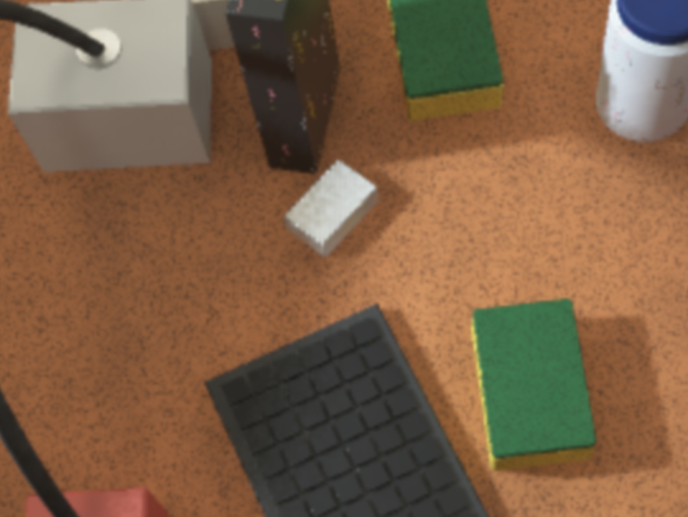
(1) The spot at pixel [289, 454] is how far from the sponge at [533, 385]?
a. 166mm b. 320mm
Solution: a
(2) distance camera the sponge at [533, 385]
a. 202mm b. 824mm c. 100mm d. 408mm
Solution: b
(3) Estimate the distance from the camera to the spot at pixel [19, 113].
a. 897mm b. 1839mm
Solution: a
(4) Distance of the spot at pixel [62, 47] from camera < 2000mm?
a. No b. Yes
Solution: b
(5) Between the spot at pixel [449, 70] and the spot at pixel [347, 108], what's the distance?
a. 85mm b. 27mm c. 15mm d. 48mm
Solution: a
